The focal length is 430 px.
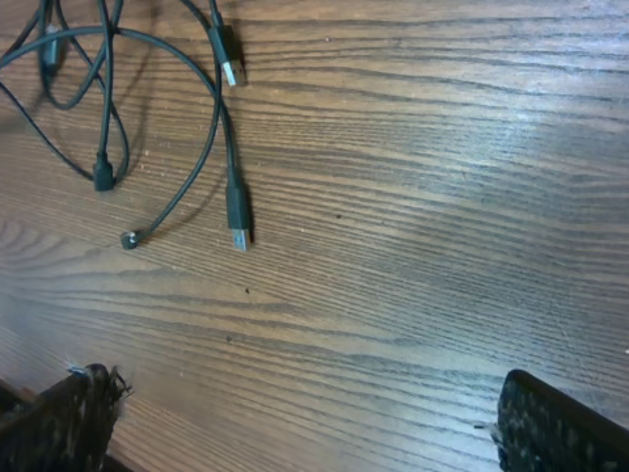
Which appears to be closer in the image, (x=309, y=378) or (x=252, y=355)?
(x=309, y=378)

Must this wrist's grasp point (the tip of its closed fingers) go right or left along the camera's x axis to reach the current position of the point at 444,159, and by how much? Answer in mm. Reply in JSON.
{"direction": "right", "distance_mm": 59}

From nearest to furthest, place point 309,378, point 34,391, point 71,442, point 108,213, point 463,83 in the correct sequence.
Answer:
1. point 71,442
2. point 463,83
3. point 309,378
4. point 108,213
5. point 34,391

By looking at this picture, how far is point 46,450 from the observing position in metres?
0.068

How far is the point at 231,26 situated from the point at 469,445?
0.254 metres

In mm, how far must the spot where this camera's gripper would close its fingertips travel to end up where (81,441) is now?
46

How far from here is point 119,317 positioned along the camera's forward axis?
341mm

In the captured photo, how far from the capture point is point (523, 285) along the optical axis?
187 millimetres

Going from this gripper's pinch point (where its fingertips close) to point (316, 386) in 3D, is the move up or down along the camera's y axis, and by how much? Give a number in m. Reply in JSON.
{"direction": "down", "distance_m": 0.056}

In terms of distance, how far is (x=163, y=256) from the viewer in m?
0.300

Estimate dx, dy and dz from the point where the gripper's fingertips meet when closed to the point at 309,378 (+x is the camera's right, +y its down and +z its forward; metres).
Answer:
(-0.003, 0.051, 0.162)

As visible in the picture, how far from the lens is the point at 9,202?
0.392 m

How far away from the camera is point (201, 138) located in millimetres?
261

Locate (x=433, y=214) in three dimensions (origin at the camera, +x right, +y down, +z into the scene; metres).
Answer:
(0.056, -0.010, 0.201)

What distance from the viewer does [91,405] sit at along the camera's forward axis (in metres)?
0.081

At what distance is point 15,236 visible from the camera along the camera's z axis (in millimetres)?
398

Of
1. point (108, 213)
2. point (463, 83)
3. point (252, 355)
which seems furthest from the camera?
point (108, 213)

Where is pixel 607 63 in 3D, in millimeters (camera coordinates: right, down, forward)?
(109, -64, 157)

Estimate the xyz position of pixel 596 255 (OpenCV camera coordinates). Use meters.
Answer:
(0.115, 0.008, 0.171)

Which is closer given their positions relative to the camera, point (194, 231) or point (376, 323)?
point (376, 323)

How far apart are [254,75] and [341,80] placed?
0.175ft

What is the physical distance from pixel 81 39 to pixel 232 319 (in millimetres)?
224

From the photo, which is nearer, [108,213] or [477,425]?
[477,425]

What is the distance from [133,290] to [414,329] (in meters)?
0.219

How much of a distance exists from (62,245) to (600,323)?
1.262ft

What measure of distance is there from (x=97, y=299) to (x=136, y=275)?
6.1 cm

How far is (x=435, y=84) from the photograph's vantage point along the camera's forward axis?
0.188 metres
